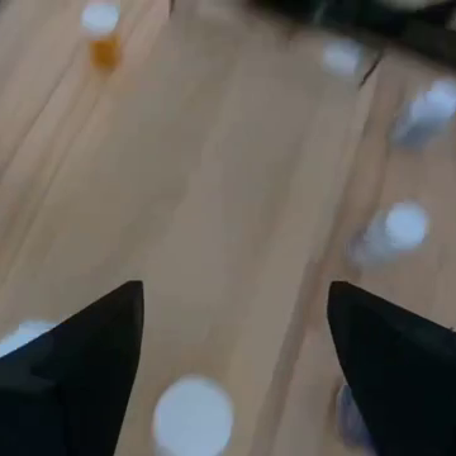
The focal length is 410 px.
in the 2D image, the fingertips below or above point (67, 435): above
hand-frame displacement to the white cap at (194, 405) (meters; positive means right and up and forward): (-0.016, -0.118, 0.090)
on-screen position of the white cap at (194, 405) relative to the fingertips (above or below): below
